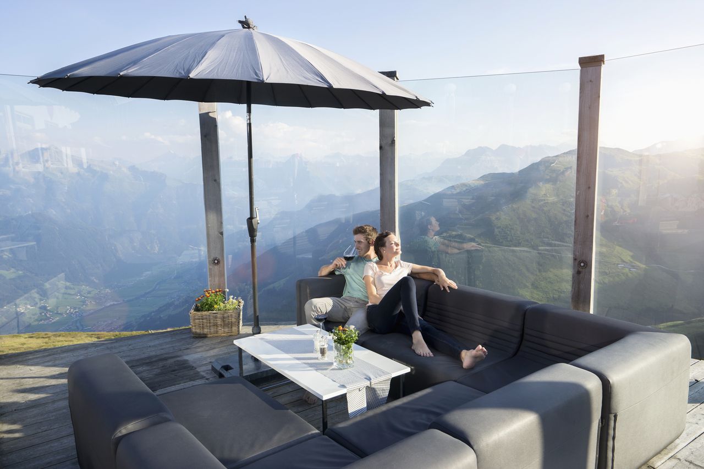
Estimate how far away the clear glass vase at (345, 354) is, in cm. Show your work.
Opposite edges: (343, 344), (343, 369)
True size ≈ 13.3 cm
Size in the image = 369 - 344 = 25 px
Focal length ≈ 480 px
Distance from the camera = focal length · true size / size in the image = 480 · 13.3 / 25 = 255.4 cm
